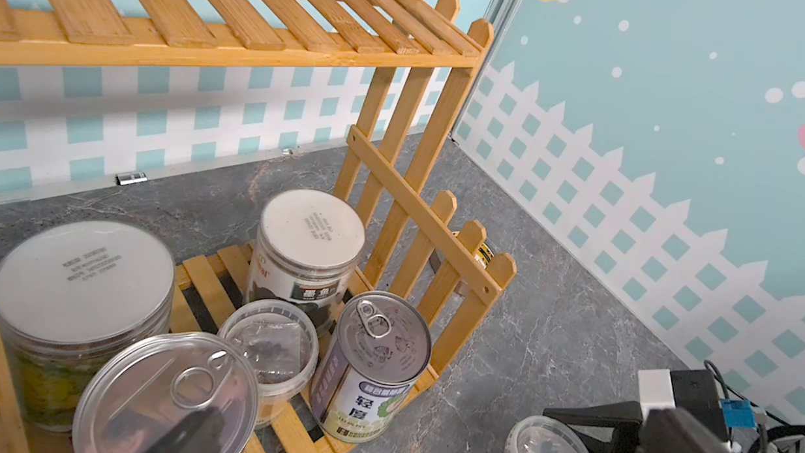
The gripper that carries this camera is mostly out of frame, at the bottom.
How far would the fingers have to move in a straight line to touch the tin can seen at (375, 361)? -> 226 millimeters.
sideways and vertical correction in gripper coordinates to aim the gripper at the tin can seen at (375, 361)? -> 36 millimeters left and 152 millimeters down.
